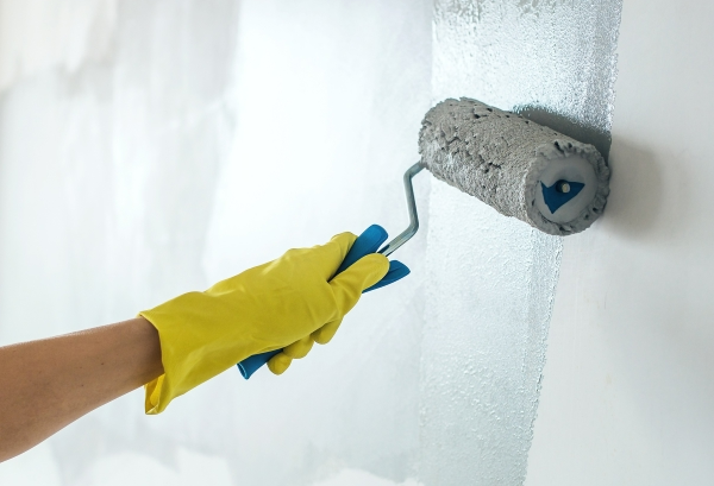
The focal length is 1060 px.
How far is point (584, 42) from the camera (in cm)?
82.7
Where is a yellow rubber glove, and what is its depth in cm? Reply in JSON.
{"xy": [256, 316], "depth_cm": 83.6}
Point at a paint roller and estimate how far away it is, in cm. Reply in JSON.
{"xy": [495, 180], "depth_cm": 81.4}
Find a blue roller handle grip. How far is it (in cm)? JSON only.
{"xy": [352, 256], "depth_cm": 89.9}
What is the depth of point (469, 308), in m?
0.985
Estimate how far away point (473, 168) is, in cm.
84.3
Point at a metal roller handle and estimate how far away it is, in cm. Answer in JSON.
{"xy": [412, 213], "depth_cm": 93.2}
